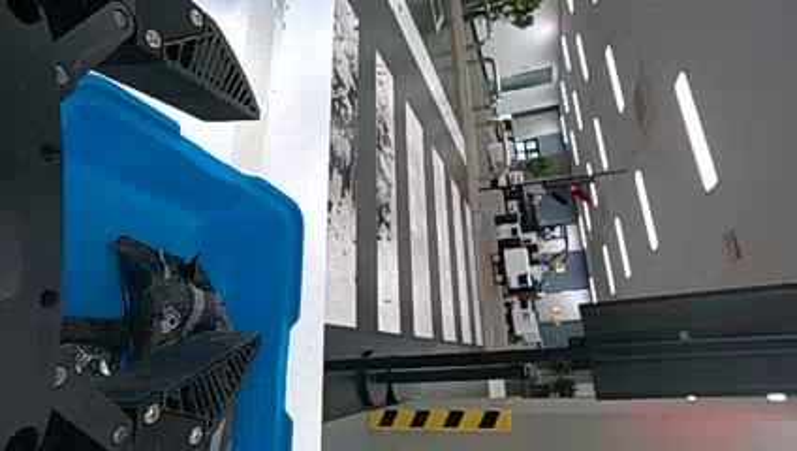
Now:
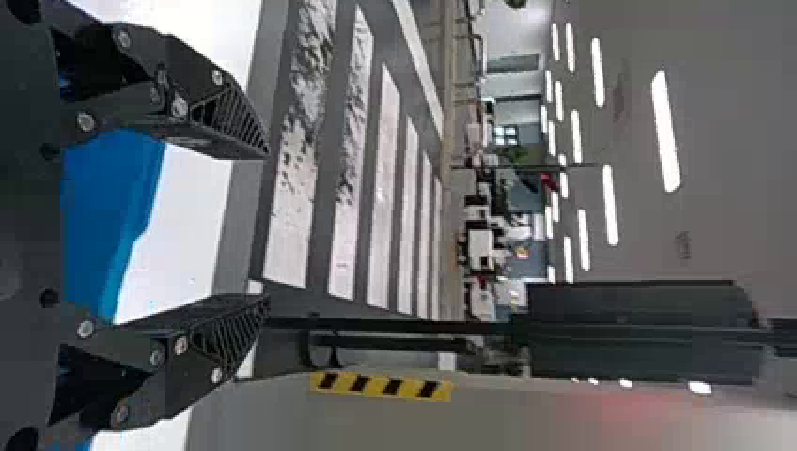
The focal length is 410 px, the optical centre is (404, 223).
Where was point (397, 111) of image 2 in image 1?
[422, 144]
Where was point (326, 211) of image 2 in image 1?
[368, 250]
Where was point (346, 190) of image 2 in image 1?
[385, 227]
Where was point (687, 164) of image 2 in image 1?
[721, 161]
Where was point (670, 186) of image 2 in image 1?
[708, 185]
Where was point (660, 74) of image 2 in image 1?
[682, 75]
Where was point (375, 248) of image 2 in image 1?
[416, 280]
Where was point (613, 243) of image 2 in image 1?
[654, 248]
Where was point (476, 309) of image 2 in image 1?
[519, 328]
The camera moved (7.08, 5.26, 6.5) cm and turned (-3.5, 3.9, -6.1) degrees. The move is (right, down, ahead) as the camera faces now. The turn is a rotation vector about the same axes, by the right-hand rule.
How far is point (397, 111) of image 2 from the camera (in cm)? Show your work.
Match in image 1: (422, 144)
Lens distortion: small
With the camera's turn undone = (422, 144) rotated by (3.5, -3.9, 6.1) degrees = (404, 119)
Parallax in y = 119 - 111 = 8 px, too small to triangulate
Depth by eye: about 416.6 cm
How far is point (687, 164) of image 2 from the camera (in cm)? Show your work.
Match in image 1: (721, 161)
Lens distortion: small
With the camera's turn undone = (721, 161) rotated by (3.5, -3.9, 6.1) degrees = (687, 170)
Parallax in y = 170 - 164 = 6 px, too small to triangulate
Depth by eye: about 374.3 cm
